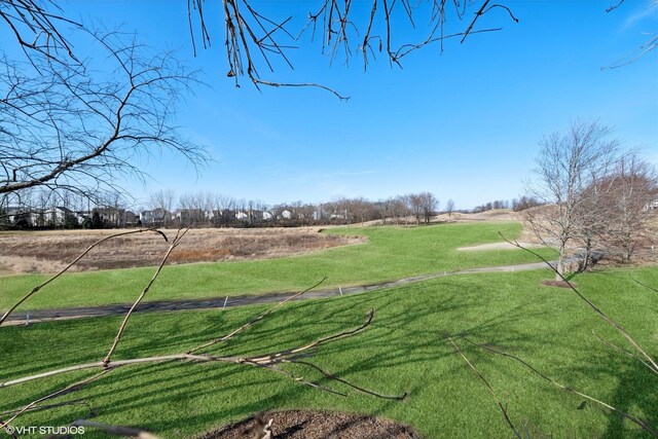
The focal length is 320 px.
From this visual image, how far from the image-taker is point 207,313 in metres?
9.79

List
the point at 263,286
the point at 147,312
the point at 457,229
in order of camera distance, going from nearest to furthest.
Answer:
the point at 147,312 → the point at 263,286 → the point at 457,229

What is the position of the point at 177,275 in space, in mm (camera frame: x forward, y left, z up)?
(17953, 8464, -3099)

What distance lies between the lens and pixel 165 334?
800 centimetres

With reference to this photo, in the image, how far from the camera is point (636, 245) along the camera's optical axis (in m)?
16.2

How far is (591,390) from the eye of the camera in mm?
5242

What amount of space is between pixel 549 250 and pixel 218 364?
72.5 ft

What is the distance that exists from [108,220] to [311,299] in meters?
8.46

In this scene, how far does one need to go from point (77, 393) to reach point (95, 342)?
2.76 meters

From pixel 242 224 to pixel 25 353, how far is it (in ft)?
199

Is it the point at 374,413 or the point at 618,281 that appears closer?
the point at 374,413

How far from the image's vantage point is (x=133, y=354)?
22.3 feet

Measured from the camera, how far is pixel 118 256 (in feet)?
95.7

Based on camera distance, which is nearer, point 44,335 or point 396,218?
point 44,335

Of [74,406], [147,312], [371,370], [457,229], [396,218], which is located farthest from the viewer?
[396,218]

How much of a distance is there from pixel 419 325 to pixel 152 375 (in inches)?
234

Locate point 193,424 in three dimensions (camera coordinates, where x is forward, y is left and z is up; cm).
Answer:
(440, 185, -280)

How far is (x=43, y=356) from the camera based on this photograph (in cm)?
683

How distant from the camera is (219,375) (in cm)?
563

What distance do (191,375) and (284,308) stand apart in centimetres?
438

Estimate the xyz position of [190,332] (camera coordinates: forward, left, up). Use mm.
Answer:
(8125, 3493, -2857)

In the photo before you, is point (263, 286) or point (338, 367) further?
point (263, 286)

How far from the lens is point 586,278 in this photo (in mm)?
12492
